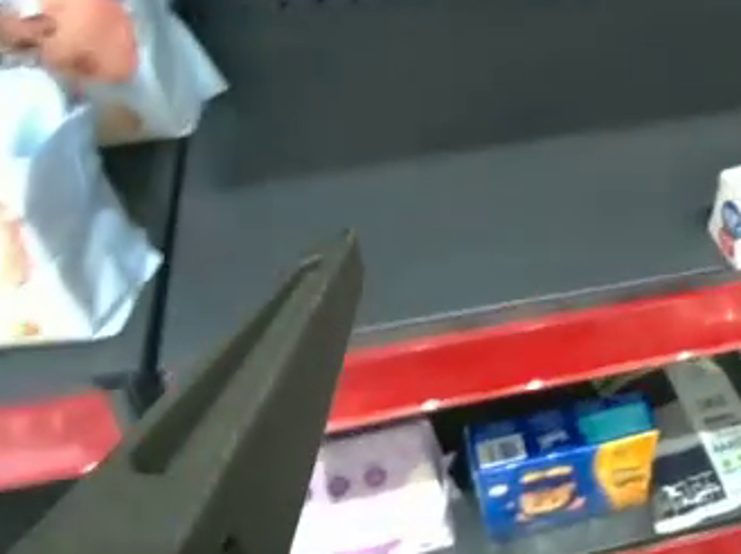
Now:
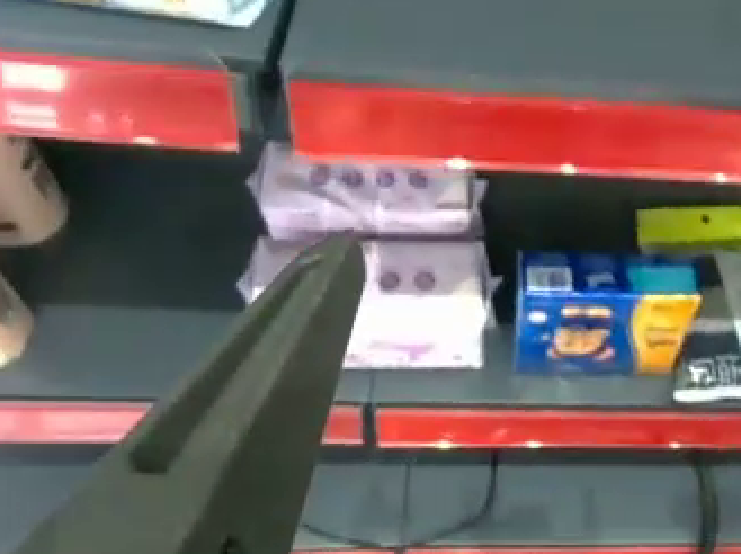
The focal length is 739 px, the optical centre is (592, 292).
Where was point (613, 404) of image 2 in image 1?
[597, 550]
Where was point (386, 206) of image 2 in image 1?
hidden
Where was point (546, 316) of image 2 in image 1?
[506, 487]
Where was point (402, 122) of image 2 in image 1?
hidden
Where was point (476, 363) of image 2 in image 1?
[447, 542]
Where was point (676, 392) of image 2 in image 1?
[657, 524]
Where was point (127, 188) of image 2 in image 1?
hidden
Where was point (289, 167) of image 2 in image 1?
hidden
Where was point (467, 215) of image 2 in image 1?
hidden
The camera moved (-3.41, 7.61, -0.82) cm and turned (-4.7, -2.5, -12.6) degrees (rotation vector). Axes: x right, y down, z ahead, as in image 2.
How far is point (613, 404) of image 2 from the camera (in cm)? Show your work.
Same point in image 1: (597, 550)
Lens distortion: small
Without the rotation = (597, 550) rotated by (4.7, 2.5, 12.6) degrees = (580, 483)
Shift in y = 483 - 404 = 79 px
Pixels from centre = 483 - 292 = 191 px
Depth = (focal length * move down - pixels from centre * move ahead) / shift = (739 * 7.61 - 191 * (-0.82)) / 79 = (5623.79 - (-156.62)) / 79 = 5780.41 / 79 = 73.2 cm
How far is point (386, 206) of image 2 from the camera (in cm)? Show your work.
Same point in image 1: hidden, so can't triangulate
Depth by eye ~ 68.9 cm
